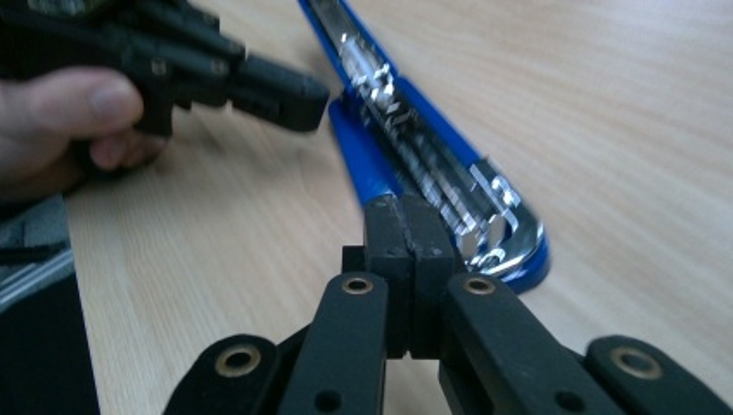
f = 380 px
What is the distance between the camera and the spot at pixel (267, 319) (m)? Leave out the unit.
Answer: 0.149
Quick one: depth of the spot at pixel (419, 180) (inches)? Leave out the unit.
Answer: 5.9
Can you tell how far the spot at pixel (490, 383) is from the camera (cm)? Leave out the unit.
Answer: 5.4
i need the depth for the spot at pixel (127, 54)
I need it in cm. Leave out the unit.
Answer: 14.2
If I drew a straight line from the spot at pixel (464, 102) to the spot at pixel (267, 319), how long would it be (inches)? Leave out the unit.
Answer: 5.7
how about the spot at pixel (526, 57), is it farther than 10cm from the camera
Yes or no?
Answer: Yes
